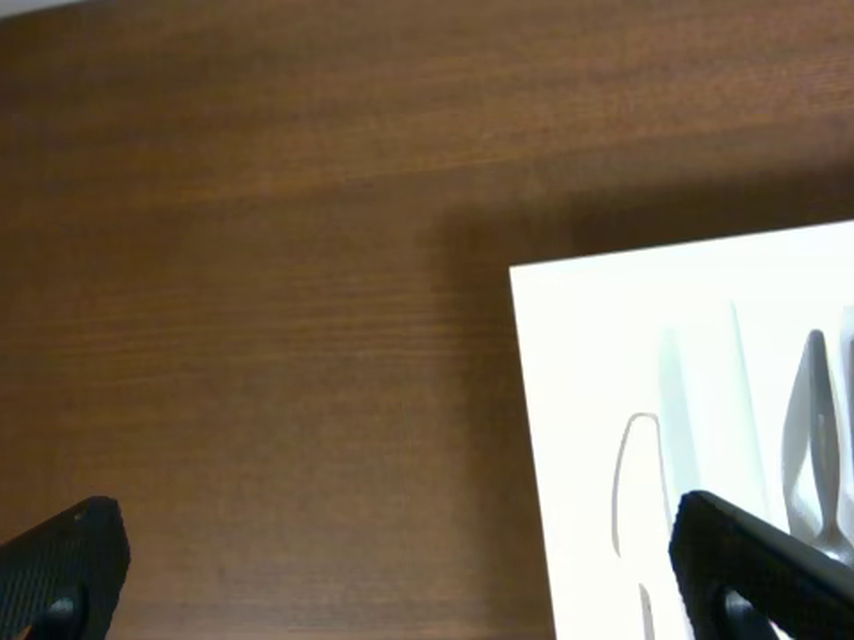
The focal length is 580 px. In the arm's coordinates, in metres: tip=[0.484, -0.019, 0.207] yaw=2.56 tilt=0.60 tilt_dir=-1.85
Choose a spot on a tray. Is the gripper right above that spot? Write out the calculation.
Tray: pixel (598, 356)
Spot straight below the gripper: (483, 432)
Gap right in the image ≈ 0.059 m
Gap up in the image ≈ 0.040 m
Image right, in the arm's axes = (cos(yaw), sin(yaw)) = (cos(2.56), sin(2.56)) = (-0.836, 0.549)
Image up, in the arm's axes = (-sin(yaw), cos(yaw)) = (-0.549, -0.836)
Move = gap right × image right + gap up × image up = 0.059 × (-0.836, 0.549) + 0.040 × (-0.549, -0.836) = (-0.071, -0.001) m
Target = tip + move = (0.484, -0.019) + (-0.071, -0.001) = (0.413, -0.020) m
Distance to move = √((-0.071)² + (-0.001)²) = 0.071 m
Lined up (within 0.02 m)? 0.071 ≥ 0.02, so no
